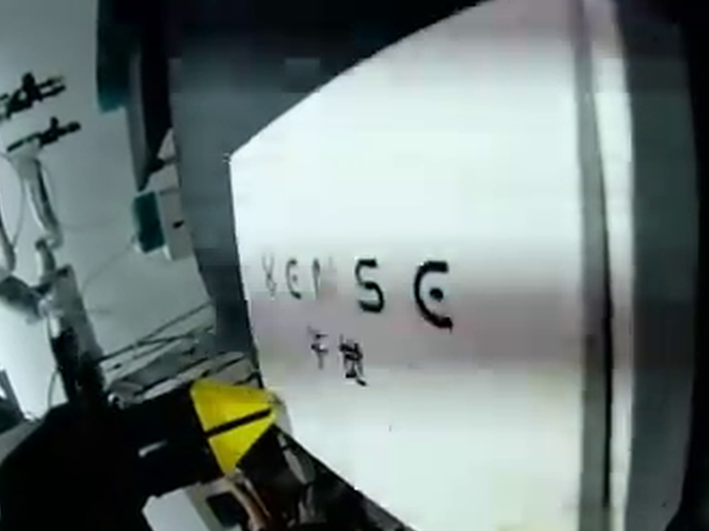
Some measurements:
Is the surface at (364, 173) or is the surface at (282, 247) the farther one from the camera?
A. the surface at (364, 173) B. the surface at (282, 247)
B.
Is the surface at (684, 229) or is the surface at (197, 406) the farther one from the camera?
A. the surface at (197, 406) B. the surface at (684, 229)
A.
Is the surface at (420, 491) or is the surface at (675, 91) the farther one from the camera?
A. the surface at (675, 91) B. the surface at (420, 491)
B.
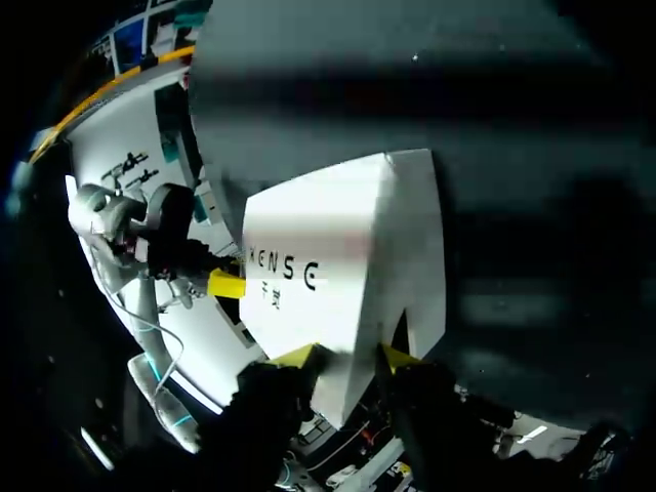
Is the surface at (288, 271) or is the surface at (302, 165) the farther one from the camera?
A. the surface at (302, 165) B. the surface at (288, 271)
A.
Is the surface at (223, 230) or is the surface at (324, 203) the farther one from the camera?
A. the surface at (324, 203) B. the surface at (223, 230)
B.
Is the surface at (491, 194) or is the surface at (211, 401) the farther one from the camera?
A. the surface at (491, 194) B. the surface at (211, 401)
B.
